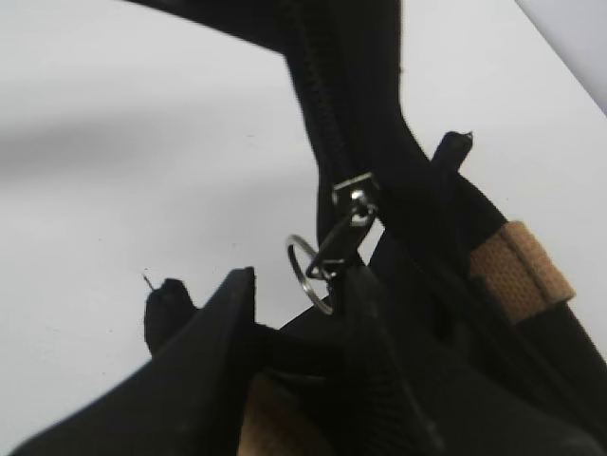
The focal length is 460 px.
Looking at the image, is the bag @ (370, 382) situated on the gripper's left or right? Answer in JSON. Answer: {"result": "right"}
